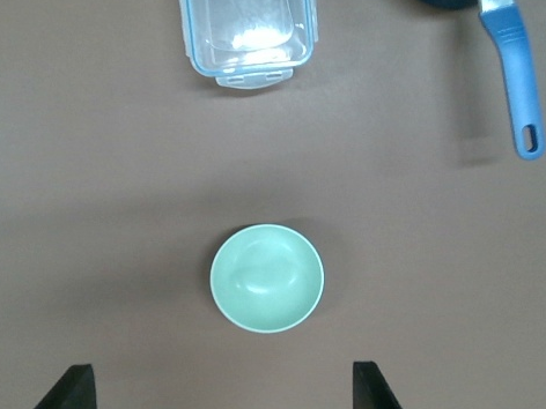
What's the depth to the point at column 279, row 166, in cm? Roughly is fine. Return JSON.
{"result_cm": 56}

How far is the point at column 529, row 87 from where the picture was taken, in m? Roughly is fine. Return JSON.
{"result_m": 0.47}

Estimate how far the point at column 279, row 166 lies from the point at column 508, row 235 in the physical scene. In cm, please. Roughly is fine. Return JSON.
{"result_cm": 31}

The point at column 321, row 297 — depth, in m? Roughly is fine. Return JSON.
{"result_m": 0.59}

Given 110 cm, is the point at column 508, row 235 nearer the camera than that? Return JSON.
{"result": true}

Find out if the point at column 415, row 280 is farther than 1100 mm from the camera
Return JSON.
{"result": false}

